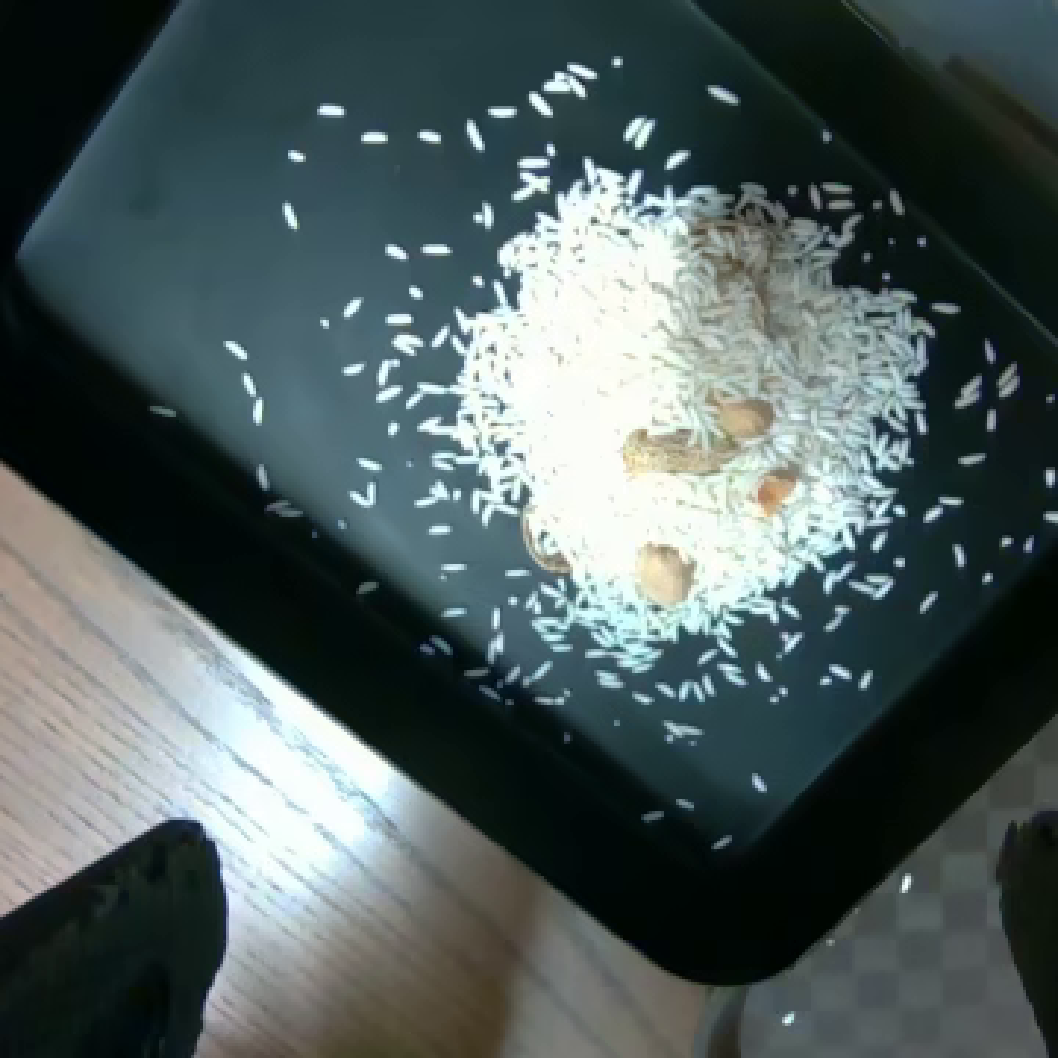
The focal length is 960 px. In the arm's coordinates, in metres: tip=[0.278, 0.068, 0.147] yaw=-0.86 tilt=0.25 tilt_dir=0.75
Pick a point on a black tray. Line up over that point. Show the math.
Black tray: at (48, 307)
Where the gripper would land: (610, 543)
Offset right in the picture ≈ -0.144 m
Offset up in the picture ≈ 0.058 m
Picture right, in the arm's axes = (cos(yaw), sin(yaw)) = (cos(-0.86), sin(-0.86)) = (0.652, -0.758)
Picture up, in the arm's axes = (-sin(yaw), cos(yaw)) = (0.758, 0.652)
Move = offset right × picture right + offset up × picture up = -0.144 × (0.652, -0.758) + 0.058 × (0.758, 0.652) = (-0.050, 0.147) m
New position = tip + move = (0.278, 0.068) + (-0.050, 0.147) = (0.228, 0.215) m
Length of the move = √((-0.050)² + 0.147²) = 0.155 m
Lined up to begin with (within 0.02 m)? 0.155 ≥ 0.02, so no
